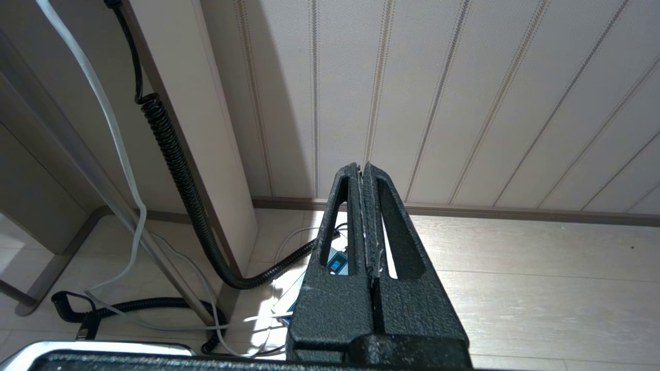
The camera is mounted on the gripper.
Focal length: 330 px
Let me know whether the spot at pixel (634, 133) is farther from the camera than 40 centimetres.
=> yes
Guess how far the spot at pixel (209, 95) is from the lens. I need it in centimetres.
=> It's 54.0 centimetres away.
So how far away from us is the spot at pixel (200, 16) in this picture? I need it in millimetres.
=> It's 498 millimetres away.
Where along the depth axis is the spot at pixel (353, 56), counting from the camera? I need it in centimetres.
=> That's 59.3 centimetres.
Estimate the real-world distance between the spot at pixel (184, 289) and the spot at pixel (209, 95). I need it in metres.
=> Roughly 0.359 metres in a straight line.
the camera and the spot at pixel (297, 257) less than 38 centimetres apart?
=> no
